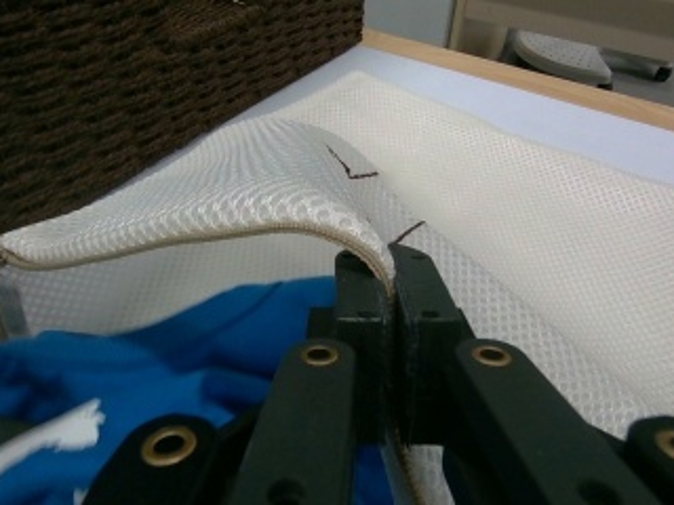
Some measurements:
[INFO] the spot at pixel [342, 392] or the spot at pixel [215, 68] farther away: the spot at pixel [215, 68]
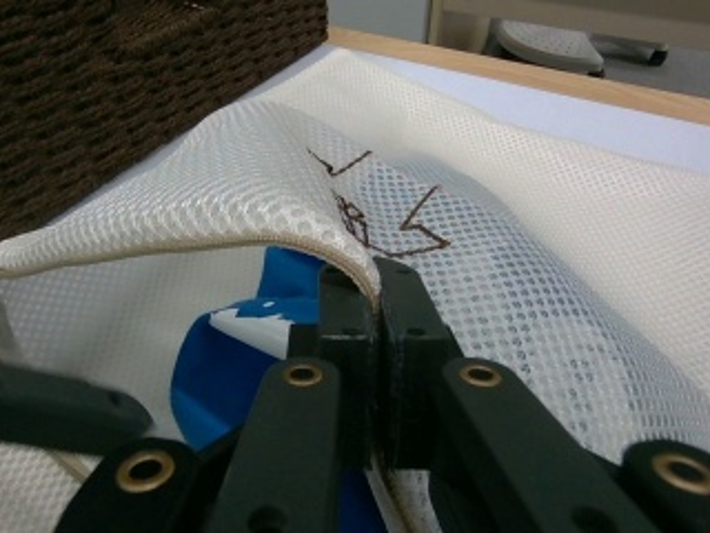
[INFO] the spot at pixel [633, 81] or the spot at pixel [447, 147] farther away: the spot at pixel [633, 81]
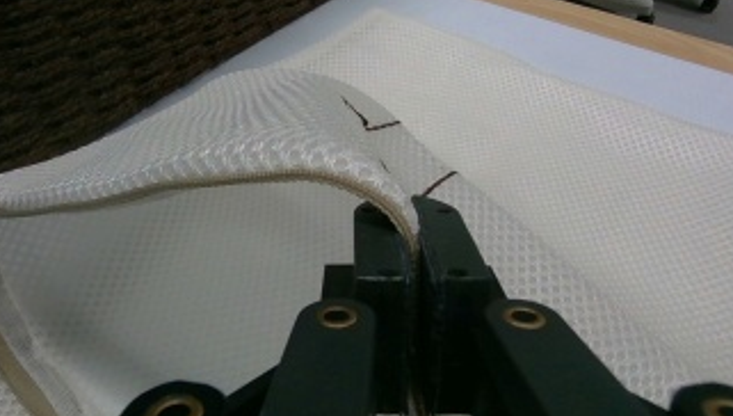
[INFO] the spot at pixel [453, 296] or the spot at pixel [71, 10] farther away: the spot at pixel [71, 10]
